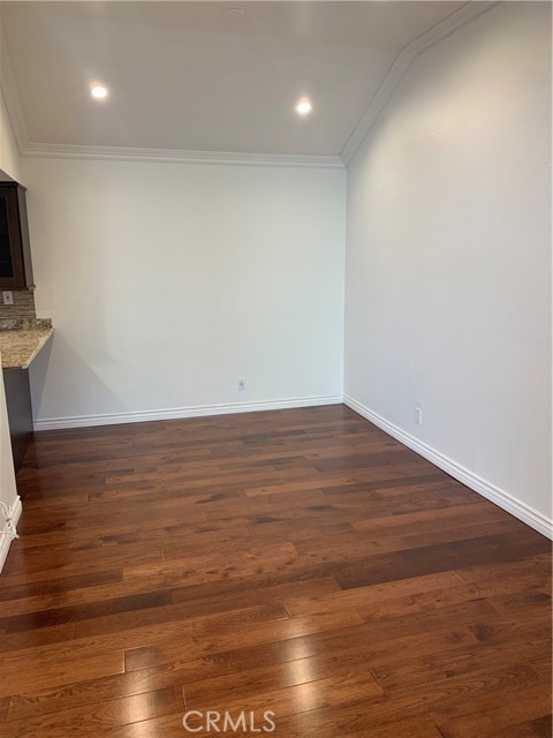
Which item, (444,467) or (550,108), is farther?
(444,467)

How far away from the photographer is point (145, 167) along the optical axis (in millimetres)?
4309

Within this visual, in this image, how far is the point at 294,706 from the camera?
1601mm

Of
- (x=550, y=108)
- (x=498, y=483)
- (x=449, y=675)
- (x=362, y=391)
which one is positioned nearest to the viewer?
(x=449, y=675)

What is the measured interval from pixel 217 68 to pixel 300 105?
0.78 meters

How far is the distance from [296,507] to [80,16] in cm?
314

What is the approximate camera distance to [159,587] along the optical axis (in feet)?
7.26

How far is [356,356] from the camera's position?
4.81m

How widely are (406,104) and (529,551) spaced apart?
122 inches

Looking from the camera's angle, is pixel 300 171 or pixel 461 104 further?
pixel 300 171

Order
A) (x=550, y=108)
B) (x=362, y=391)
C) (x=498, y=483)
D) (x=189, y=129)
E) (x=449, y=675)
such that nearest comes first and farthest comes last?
(x=449, y=675)
(x=550, y=108)
(x=498, y=483)
(x=189, y=129)
(x=362, y=391)

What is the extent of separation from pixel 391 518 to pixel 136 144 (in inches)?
140

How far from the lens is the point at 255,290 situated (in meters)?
4.75

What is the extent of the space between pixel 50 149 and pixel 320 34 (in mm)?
2351

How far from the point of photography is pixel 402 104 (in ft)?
12.1

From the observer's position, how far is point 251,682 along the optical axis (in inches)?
66.7

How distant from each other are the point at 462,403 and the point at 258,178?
2.78m

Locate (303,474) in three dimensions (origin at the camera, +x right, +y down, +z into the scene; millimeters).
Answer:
(187, 730, 3418)

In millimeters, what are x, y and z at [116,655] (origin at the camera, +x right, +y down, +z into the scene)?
(-587, 1053, 1816)

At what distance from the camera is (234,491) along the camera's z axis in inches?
124

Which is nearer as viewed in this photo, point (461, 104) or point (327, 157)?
point (461, 104)

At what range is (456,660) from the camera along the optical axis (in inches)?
70.3

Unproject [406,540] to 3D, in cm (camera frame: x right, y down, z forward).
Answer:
(68, 89, 258)
